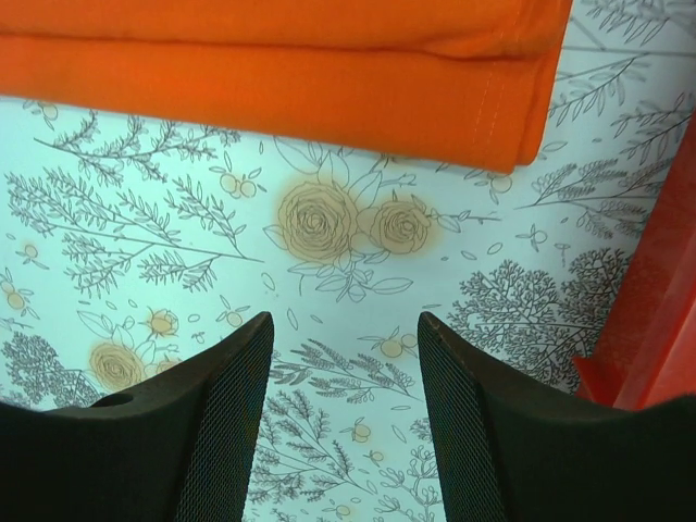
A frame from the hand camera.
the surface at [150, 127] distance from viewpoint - 8.3 inches.
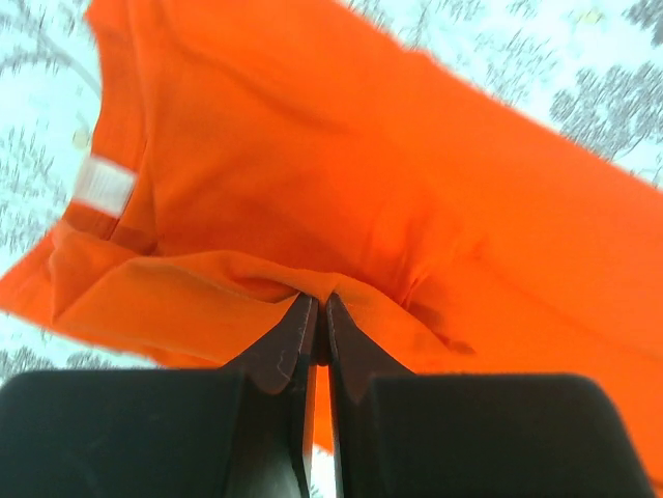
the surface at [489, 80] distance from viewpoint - 8.5 inches.
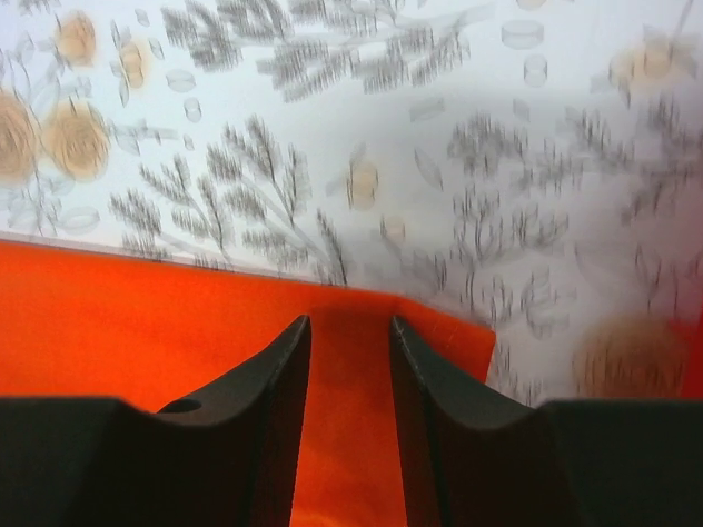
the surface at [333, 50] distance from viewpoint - 5.7 inches.
